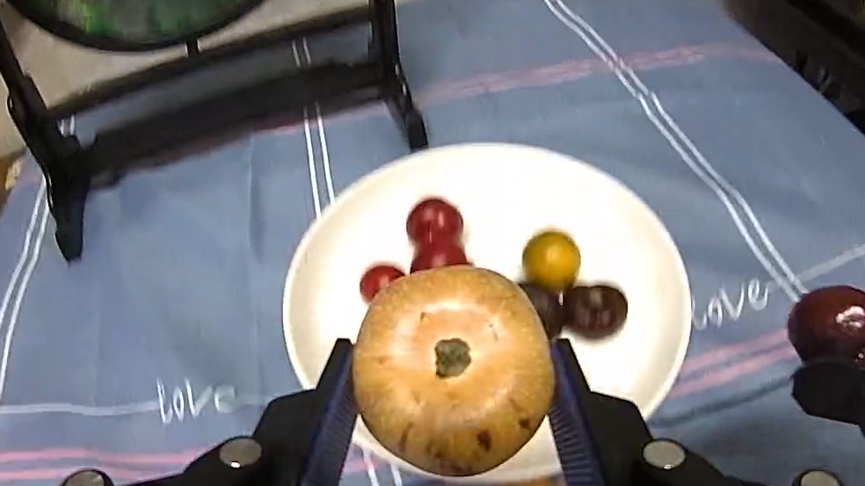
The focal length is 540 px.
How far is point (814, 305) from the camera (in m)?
0.119
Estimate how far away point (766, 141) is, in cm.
44.2
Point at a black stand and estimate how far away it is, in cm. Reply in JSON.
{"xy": [71, 165], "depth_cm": 42.6}
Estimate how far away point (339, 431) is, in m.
0.095
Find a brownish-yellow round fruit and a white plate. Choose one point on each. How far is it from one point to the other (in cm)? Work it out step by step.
Brownish-yellow round fruit: at (452, 363), depth ~ 10.3 cm
White plate: at (511, 192), depth ~ 40.9 cm
Gap across the image ~ 6.4 cm
Depth gap = 40.9 - 10.3 = 30.6 cm
Distance = sqrt(gap across the image**2 + depth gap**2) = sqrt(6.4**2 + 30.6**2) = 31.3 cm
